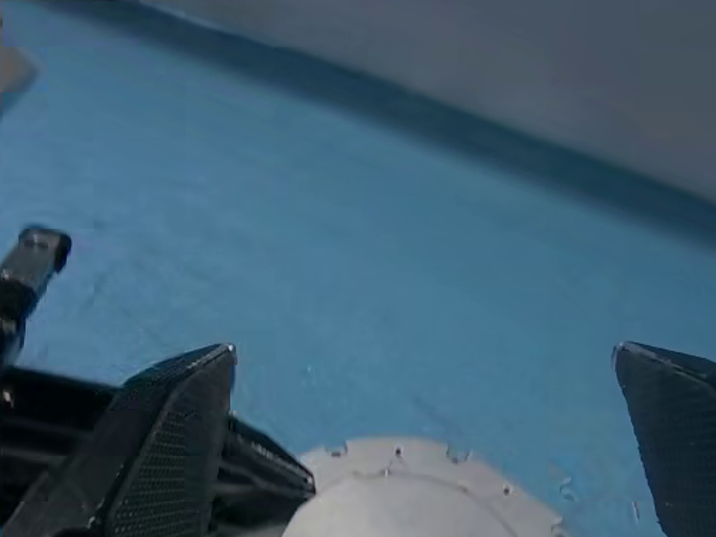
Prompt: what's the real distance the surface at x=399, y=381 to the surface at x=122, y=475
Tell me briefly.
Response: My estimate is 0.169m.

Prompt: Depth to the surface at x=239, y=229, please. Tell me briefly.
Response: 0.289m or so.

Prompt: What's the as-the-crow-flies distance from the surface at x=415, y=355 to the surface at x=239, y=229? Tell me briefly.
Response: About 0.115m.

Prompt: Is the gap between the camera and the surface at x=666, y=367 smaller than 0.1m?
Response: yes

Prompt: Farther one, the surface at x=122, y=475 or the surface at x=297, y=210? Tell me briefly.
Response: The surface at x=297, y=210 is farther.

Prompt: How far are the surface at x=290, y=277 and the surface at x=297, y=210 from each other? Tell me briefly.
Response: Estimated: 0.063m.

